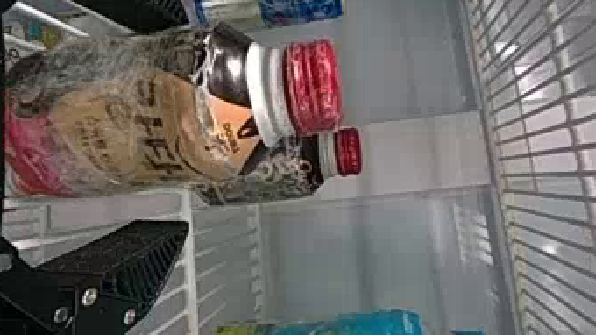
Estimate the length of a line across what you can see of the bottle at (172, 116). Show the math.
Actual span ≈ 5.8 cm
Edges: (163, 31), (180, 185)
Span in pixels = √((180 − 163)² + (185 − 31)²) = 155 px
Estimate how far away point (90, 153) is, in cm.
13.4
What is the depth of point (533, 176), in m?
0.32
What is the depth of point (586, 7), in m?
0.42
